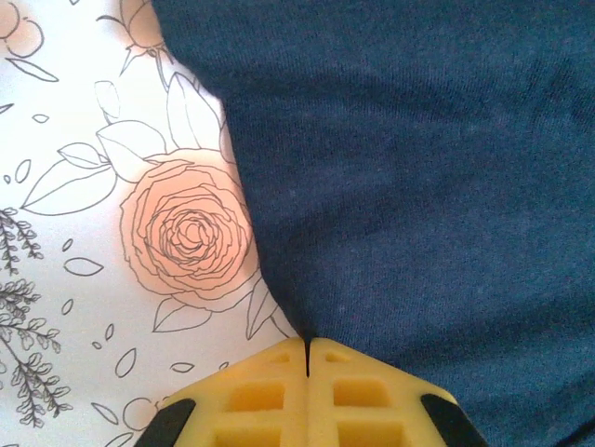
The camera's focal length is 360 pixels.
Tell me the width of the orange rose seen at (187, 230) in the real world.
~3.3 centimeters.
